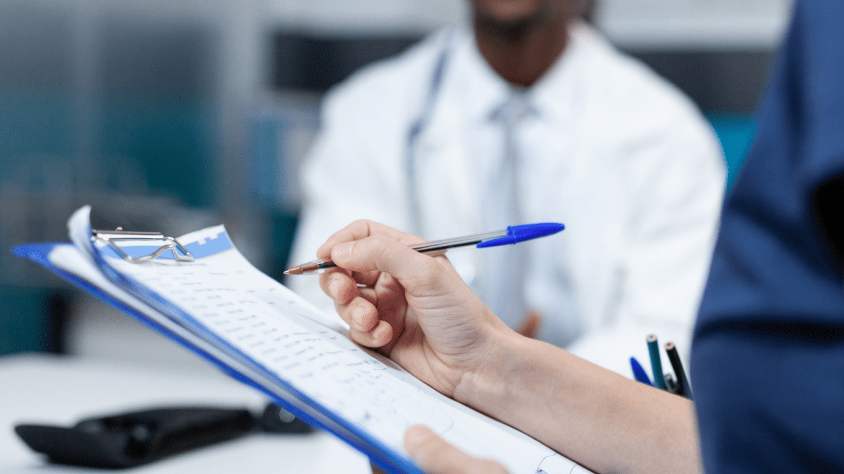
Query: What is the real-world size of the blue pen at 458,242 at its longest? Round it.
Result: 0.14 metres
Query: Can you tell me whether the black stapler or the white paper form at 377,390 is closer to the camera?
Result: the white paper form
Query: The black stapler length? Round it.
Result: 0.17 metres
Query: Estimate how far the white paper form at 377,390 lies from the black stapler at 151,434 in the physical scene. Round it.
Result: 0.29 metres
